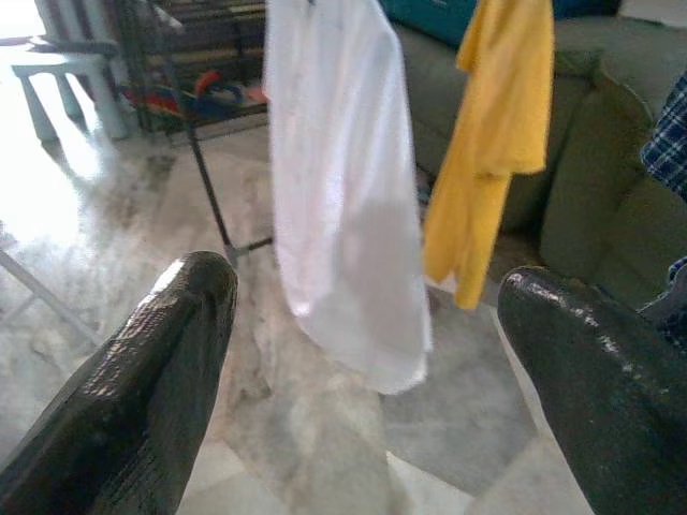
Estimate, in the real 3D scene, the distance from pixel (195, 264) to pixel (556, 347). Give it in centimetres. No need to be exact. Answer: around 7 centimetres
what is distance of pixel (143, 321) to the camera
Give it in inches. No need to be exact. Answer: around 3 inches
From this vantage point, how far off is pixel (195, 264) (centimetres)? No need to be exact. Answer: around 9 centimetres
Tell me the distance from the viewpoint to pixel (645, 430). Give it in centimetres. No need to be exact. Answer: around 6 centimetres
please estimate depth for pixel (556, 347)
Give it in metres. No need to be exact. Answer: around 0.08 metres
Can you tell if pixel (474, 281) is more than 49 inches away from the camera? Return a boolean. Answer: false
